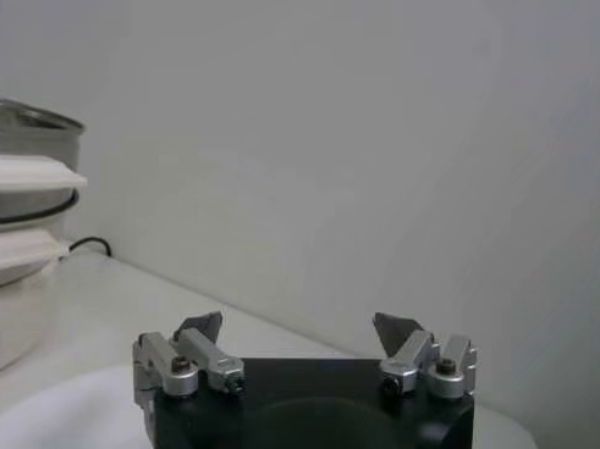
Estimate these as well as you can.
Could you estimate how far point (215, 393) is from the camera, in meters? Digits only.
0.139

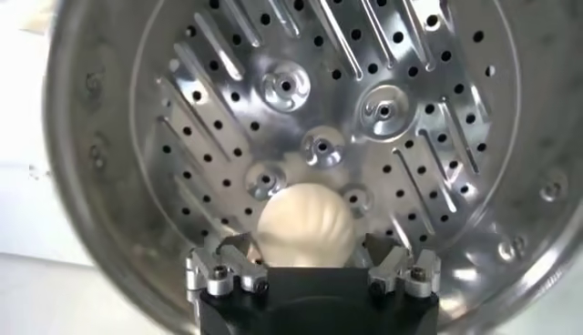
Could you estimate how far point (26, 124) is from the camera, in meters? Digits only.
0.372

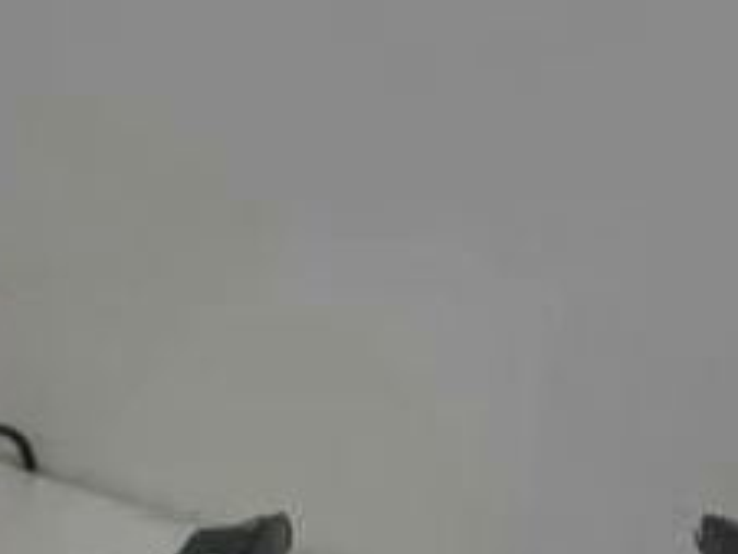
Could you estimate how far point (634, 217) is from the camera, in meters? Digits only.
0.497

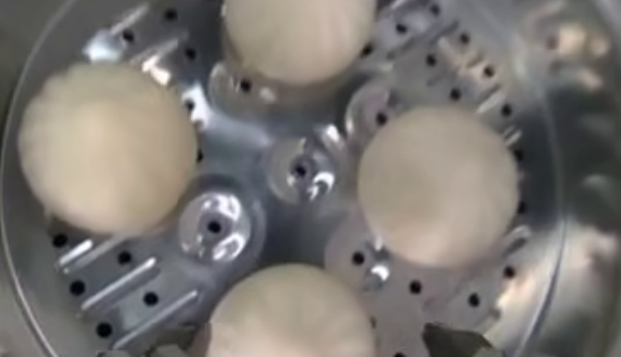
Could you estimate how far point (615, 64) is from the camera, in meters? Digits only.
0.244

